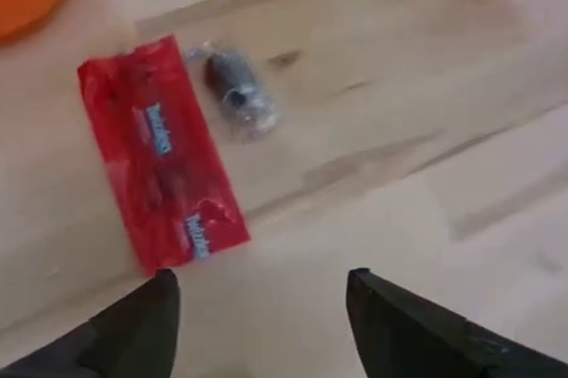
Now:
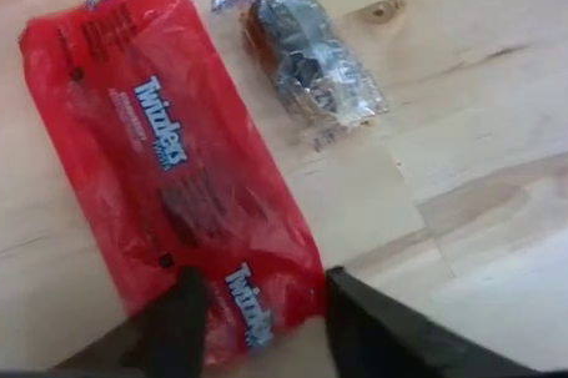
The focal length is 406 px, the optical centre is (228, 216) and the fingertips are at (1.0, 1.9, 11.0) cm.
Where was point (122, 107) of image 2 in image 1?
[138, 119]
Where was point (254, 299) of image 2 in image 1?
[201, 233]
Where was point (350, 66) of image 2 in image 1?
[263, 97]
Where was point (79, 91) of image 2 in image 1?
[113, 106]
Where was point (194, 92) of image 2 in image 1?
[177, 111]
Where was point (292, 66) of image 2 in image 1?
[231, 98]
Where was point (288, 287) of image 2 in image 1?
[221, 227]
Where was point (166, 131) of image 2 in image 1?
[161, 134]
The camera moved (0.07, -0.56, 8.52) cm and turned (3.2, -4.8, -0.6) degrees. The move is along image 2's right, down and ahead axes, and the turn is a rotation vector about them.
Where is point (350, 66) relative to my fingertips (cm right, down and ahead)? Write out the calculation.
Same point in image 1: (263, 97)
Lens distortion: small
Corrected for the turn = (263, 97) rotated by (-3.2, 4.8, 0.6) degrees = (298, 121)
Parallax in y = 121 - 66 = 55 px
Pixels from centre = 121 - 216 = -95 px
Depth = (focal length * move down - pixels from centre * move ahead) / parallax = (406 * (-0.56) - (-95) * 8.52) / 55 = (-227.36 - (-809.4)) / 55 = 582.04 / 55 = 10.6 cm
Right of the camera = (x - centre x) * depth / focal length = (350 - 228) * 10.6 / 406 = 3.2 cm
Down from the camera = (y - centre y) * depth / focal length = (66 - 216) * 10.6 / 406 = -3.9 cm
Offset = (right, down, depth) - fingertips = (3.2, -3.9, 10.6) - (1.0, 1.9, 11.0) = (2.2, -5.8, -0.4) cm
Is that point where the fingertips would close? no
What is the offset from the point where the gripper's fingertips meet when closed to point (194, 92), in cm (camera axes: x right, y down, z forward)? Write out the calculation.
Same point in image 1: (177, 111)
Lens distortion: small
Corrected for the turn = (177, 111) rotated by (-3.2, 4.8, 0.6) degrees = (213, 135)
Parallax in y = 135 - 92 = 43 px
Pixels from centre = 135 - 216 = -81 px
Depth = (focal length * move down - pixels from centre * move ahead) / parallax = (406 * (-0.56) - (-81) * 8.52) / 43 = (-227.36 - (-690.12)) / 43 = 462.76 / 43 = 10.8 cm
Right of the camera = (x - centre x) * depth / focal length = (194 - 228) * 10.8 / 406 = -0.9 cm
Down from the camera = (y - centre y) * depth / focal length = (92 - 216) * 10.8 / 406 = -3.3 cm
Offset = (right, down, depth) - fingertips = (-0.9, -3.3, 10.8) - (1.0, 1.9, 11.0) = (-1.9, -5.2, -0.2) cm
Is that point where the fingertips would close? no
